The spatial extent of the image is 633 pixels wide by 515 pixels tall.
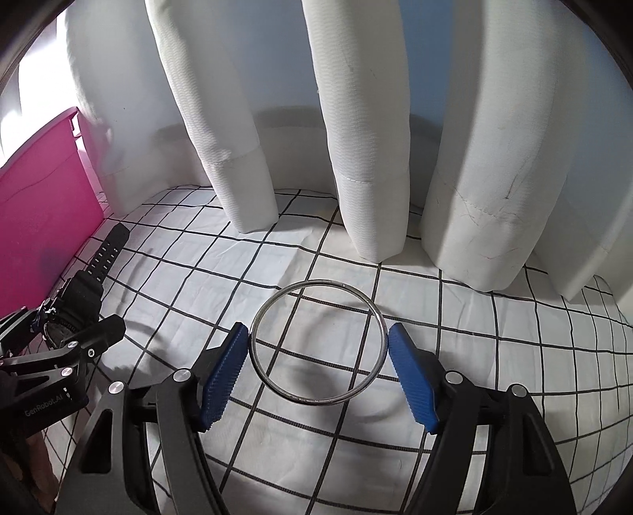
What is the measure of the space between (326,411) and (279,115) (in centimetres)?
23.5

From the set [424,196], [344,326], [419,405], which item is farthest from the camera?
[424,196]

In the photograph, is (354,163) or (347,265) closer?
(354,163)

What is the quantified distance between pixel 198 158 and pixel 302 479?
31.8cm

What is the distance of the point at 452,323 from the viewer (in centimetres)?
13.9

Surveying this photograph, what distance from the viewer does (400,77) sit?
82 millimetres

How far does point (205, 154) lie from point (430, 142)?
0.598 feet

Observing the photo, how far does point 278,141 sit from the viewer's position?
21.1 cm

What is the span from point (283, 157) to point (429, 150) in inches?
5.48

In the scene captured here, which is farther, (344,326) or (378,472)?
(344,326)

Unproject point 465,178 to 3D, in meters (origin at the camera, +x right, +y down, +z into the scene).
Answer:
(0.081, -0.050, 0.109)

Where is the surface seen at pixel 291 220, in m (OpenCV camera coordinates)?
(-0.022, -0.042, 0.208)

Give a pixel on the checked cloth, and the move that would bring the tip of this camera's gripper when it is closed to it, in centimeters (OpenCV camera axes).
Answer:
(514, 357), offset (13.4, 2.3, -1.2)

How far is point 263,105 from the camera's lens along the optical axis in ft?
0.609

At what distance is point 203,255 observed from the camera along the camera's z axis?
192mm

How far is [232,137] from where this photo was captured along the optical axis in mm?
142

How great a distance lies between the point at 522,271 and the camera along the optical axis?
0.158 meters

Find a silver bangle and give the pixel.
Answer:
(317, 343)

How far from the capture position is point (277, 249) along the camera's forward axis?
0.188 m
